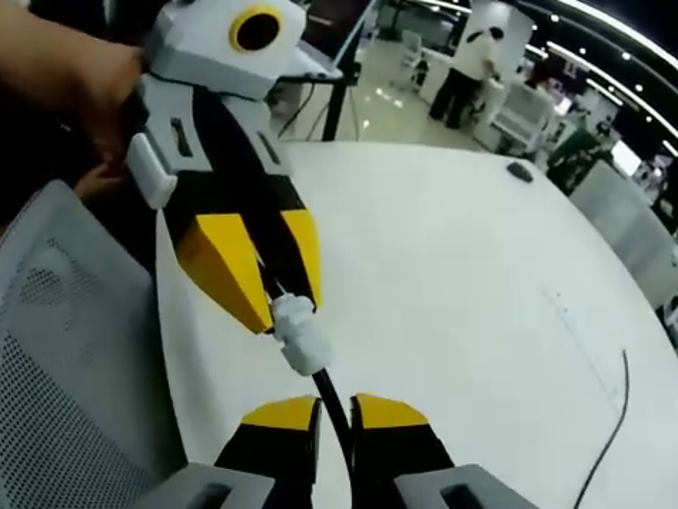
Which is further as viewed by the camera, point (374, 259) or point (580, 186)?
point (580, 186)

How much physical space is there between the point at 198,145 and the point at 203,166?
0.012 meters

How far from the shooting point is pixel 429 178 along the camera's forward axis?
0.604 meters

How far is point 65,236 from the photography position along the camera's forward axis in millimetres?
175

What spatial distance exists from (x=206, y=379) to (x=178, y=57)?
253mm

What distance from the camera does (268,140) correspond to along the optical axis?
14.9 centimetres

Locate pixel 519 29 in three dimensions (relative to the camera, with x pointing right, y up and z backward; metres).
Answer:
(3.366, 4.043, -3.594)

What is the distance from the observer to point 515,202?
2.173 feet

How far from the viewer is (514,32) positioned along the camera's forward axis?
11.966ft

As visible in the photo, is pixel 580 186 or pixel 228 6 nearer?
pixel 228 6

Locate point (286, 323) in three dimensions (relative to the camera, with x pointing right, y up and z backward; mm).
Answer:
(-19, -26, -110)

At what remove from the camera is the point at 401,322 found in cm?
34.3

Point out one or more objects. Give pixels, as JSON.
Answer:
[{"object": "cable", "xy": [335, 421]}]

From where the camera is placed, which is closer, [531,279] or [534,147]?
[531,279]

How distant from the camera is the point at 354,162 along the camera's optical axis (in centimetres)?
56.5

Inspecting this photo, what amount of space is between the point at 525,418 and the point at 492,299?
0.184 metres

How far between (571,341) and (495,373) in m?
0.216

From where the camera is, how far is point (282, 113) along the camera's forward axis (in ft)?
7.557
